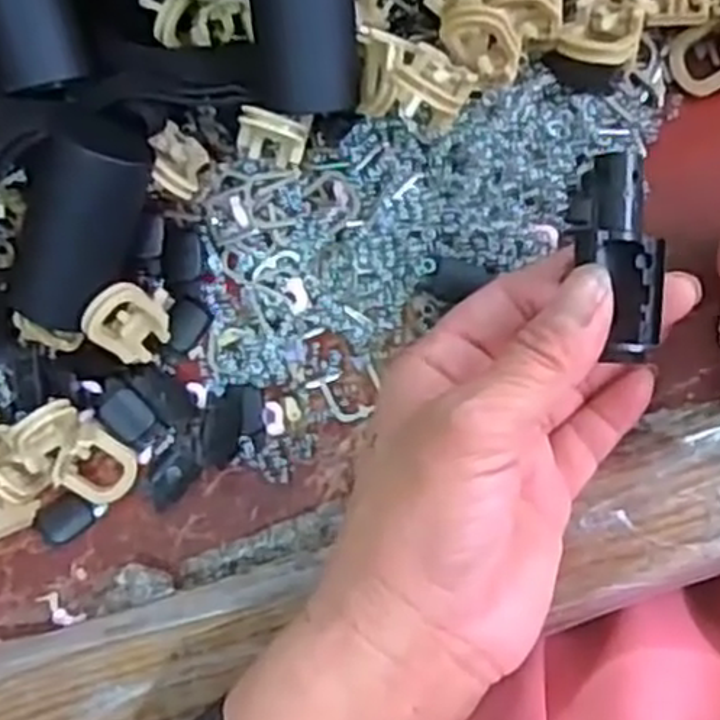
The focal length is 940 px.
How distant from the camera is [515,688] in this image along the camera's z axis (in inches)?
11.71

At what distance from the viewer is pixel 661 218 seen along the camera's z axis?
30.5cm

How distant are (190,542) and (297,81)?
15.0cm

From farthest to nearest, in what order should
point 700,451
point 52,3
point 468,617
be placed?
point 52,3 → point 700,451 → point 468,617

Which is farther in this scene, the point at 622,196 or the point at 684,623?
the point at 684,623

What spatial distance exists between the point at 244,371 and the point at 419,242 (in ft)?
0.23

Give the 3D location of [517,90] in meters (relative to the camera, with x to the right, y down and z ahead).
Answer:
(0.049, -0.083, 0.296)

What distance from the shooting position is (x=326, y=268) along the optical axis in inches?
12.22

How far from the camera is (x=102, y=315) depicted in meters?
0.30

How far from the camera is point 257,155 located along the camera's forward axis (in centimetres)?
31.4

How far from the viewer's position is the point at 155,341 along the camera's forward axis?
31.9cm

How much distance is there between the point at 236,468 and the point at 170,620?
0.172 feet

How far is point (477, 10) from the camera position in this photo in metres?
0.29

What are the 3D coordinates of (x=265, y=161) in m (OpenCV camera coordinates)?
(-0.030, -0.065, 0.319)

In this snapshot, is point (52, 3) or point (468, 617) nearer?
point (468, 617)

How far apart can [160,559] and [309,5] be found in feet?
0.58

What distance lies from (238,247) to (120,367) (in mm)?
55

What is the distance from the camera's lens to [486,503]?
0.711 ft

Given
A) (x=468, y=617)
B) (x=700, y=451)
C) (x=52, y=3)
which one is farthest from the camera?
(x=52, y=3)

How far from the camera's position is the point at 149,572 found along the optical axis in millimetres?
311

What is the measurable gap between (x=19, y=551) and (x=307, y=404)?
0.11 m

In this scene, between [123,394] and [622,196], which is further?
[123,394]

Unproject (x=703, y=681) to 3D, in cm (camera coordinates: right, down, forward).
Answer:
(10.3, 9.6, 26.9)
